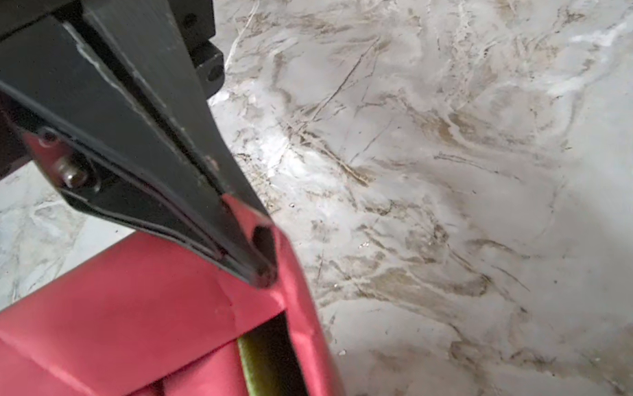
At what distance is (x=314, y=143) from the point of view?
339 mm

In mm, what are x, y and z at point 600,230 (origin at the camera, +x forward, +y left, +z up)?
(224, -143, -15)

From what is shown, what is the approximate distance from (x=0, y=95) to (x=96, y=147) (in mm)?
24

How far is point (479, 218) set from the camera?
0.254 meters

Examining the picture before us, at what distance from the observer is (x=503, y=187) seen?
25.8 centimetres

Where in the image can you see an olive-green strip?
[273,386]

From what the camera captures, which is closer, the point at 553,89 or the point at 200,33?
the point at 200,33

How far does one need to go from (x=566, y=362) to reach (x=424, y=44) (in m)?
0.231

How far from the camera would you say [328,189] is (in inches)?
12.23

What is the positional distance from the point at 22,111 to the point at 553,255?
227mm

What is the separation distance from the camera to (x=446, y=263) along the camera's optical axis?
250 millimetres

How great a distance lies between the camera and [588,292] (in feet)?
0.700

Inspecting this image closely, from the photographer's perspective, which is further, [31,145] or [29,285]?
[29,285]

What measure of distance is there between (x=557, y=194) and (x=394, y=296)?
0.336 feet

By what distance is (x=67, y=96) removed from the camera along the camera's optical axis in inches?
4.32

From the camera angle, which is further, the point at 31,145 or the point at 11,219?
the point at 11,219

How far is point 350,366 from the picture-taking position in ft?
0.801

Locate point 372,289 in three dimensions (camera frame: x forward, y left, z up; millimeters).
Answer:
(261, -32, -47)
